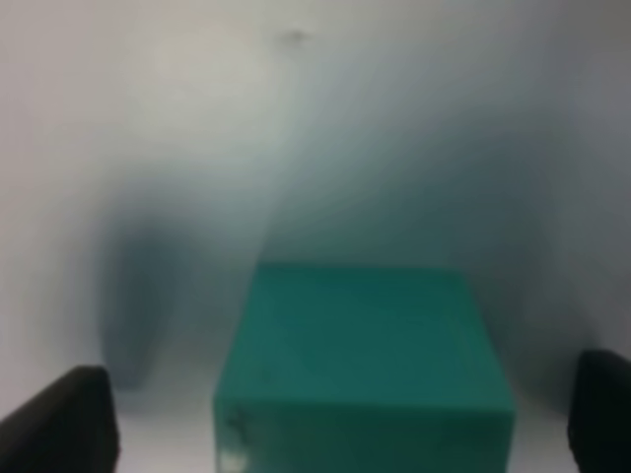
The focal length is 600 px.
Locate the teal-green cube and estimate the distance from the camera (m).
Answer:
(364, 366), 0.084 m

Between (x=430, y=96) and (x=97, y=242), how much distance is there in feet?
0.205

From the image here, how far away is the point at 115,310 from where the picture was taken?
11.3 cm

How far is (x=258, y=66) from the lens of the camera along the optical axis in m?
0.095

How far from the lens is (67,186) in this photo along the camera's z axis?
10.3cm

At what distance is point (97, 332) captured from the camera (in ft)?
0.375

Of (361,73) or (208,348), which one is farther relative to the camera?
(208,348)

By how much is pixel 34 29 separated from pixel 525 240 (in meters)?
0.088

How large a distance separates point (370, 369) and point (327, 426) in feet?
0.037

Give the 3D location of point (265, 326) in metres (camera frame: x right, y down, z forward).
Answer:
(-0.008, 0.013, 0.089)

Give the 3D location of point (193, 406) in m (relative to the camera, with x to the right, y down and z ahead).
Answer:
(-0.025, 0.034, 0.120)

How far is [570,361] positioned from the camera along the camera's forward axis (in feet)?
0.371

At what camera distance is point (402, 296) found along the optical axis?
4.01 inches

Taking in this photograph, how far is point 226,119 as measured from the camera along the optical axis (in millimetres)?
99

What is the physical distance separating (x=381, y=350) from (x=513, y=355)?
0.128 ft

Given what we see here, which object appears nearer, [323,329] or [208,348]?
[323,329]

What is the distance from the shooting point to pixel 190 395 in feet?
0.392
